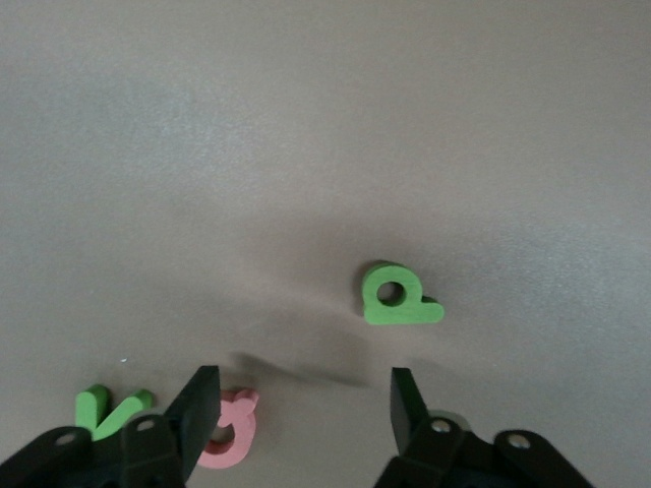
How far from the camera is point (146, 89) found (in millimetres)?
161

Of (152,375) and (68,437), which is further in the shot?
(152,375)

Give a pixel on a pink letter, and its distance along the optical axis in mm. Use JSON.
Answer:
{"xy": [229, 446], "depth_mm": 171}

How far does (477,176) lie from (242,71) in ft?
0.344

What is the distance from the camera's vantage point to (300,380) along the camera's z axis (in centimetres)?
17.4

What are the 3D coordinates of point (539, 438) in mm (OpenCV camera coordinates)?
(56, 51, 104)

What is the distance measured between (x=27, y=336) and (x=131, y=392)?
0.172 ft

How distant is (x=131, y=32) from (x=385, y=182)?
4.70 inches

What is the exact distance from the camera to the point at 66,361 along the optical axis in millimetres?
175

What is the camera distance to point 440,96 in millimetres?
158

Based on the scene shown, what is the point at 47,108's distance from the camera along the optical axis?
0.162 meters

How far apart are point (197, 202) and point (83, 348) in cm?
8.4

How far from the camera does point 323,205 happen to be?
16.5cm

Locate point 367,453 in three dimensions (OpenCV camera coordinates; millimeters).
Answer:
(18, 93, 177)

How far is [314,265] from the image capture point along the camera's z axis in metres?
0.168

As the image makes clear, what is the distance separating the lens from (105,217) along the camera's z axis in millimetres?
167

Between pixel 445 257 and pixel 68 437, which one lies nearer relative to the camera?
pixel 68 437
